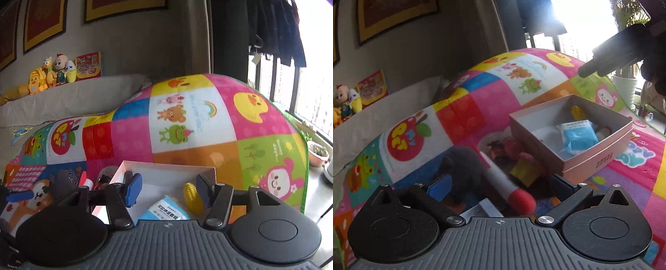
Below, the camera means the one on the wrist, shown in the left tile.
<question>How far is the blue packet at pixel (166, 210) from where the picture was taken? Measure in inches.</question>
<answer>9.4</answer>
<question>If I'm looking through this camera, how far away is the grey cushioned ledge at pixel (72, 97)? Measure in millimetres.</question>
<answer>973</answer>
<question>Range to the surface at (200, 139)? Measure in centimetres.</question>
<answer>35.1</answer>
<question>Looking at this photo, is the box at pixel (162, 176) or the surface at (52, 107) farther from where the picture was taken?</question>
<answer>surface at (52, 107)</answer>
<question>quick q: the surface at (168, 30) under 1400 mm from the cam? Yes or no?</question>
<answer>Yes.</answer>
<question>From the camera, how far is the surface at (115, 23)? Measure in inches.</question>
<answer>36.8</answer>
